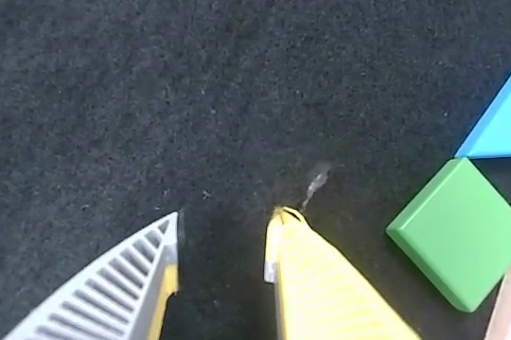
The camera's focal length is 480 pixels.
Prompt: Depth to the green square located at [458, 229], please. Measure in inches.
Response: roughly 5.9 in

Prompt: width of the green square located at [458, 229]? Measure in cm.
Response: roughly 3.5 cm

